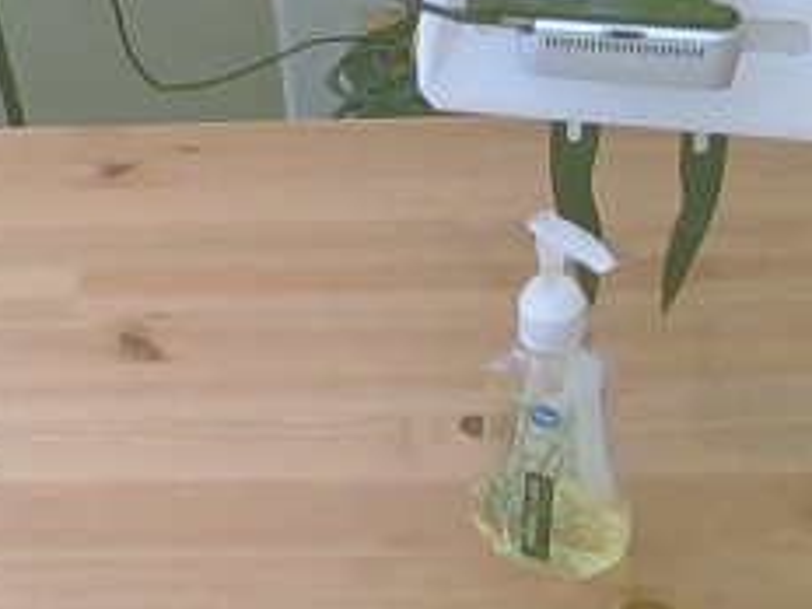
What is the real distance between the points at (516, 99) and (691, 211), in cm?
9.5
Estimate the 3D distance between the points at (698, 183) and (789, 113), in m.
0.054
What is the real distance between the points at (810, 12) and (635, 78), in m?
0.078
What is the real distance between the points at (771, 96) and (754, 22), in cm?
3.3
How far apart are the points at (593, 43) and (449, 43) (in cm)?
6.4
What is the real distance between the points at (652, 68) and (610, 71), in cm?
1.8
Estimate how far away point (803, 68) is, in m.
0.573
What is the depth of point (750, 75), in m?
0.580
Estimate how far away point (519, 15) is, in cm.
59.7
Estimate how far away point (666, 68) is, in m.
0.588
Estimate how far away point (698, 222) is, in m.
0.624
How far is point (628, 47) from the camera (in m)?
0.588
